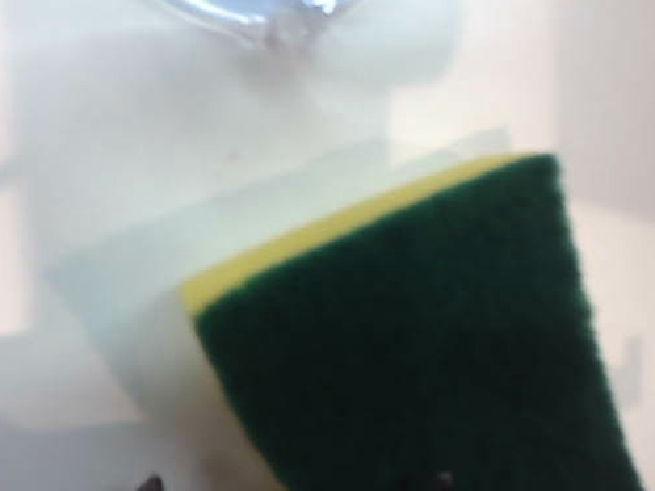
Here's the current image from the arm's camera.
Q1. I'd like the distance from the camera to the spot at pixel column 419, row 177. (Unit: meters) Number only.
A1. 0.130

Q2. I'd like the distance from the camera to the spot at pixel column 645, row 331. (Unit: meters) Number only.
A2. 0.151

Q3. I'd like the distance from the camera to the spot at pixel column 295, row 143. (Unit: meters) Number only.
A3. 0.122

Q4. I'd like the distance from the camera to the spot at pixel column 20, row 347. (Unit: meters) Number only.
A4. 0.110

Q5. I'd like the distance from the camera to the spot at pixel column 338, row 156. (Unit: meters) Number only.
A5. 0.124

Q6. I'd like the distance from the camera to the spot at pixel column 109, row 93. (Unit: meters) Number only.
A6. 0.111

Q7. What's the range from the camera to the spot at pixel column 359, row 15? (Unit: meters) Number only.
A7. 0.123

